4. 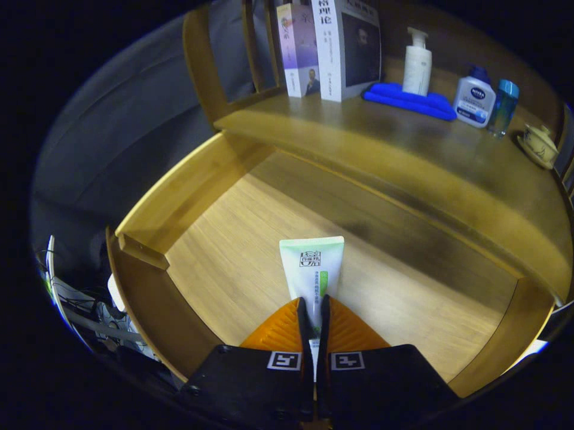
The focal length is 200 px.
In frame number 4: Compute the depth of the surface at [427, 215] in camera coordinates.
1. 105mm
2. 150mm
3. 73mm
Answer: 1.
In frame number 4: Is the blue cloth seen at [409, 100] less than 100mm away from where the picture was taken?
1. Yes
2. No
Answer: 2.
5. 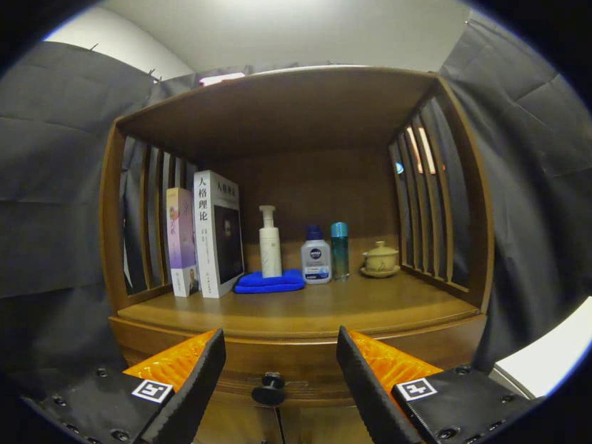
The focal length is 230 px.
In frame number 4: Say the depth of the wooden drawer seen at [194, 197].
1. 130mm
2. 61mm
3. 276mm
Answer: 3.
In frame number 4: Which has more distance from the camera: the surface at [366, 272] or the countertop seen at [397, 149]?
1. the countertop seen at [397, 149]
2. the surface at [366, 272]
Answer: 2.
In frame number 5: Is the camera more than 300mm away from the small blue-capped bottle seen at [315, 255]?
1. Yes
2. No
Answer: 1.
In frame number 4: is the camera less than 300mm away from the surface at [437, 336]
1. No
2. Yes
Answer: 2.
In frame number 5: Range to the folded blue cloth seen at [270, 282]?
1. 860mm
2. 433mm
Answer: 2.
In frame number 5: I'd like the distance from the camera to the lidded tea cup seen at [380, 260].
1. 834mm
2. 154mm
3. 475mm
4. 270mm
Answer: 3.
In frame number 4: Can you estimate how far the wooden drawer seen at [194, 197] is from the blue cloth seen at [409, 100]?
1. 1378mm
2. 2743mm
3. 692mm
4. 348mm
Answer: 4.
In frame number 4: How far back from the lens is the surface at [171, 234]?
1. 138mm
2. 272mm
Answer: 2.
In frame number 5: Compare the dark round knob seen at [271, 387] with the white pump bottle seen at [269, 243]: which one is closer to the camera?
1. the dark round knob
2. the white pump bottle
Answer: 1.
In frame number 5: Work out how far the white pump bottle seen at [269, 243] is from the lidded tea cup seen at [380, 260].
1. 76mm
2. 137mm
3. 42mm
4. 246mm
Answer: 4.
